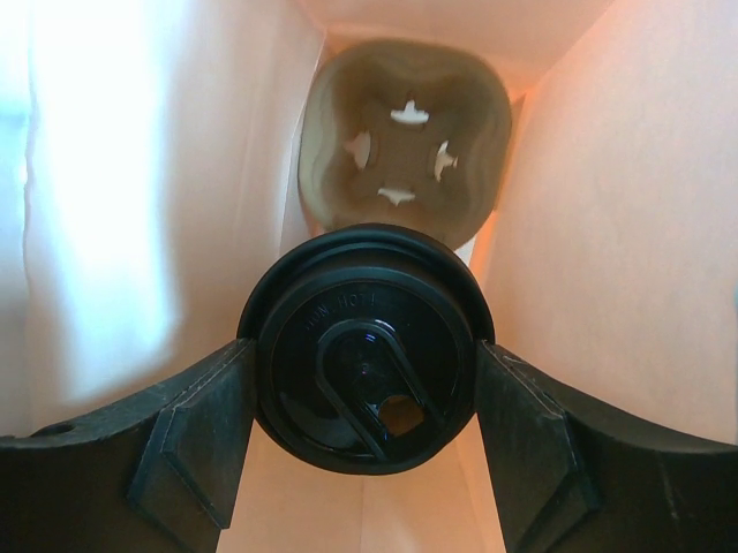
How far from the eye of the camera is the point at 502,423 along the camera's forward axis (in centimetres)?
11.4

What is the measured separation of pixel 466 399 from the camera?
5.54 inches

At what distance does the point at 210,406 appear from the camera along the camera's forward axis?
10.1 cm

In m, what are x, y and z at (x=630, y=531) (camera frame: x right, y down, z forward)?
(0.036, 0.035, 0.061)

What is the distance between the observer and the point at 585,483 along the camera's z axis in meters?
0.071

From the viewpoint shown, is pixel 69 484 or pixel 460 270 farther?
pixel 460 270

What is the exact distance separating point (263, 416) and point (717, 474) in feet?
0.410

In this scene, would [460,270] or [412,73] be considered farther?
[412,73]

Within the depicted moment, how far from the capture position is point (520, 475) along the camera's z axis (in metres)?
0.101

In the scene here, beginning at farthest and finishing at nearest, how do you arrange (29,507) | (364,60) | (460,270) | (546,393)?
(364,60), (460,270), (546,393), (29,507)

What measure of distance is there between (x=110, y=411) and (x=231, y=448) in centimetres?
4.1

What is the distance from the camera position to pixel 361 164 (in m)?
0.255

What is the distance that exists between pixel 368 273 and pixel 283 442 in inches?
2.51

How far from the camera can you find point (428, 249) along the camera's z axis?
144 millimetres

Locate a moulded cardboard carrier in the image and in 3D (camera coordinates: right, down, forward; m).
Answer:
(404, 138), at (0.021, -0.076, 0.253)

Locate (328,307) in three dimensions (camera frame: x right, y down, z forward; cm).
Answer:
(-1.2, 1.0, 13.8)

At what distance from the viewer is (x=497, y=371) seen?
119 mm
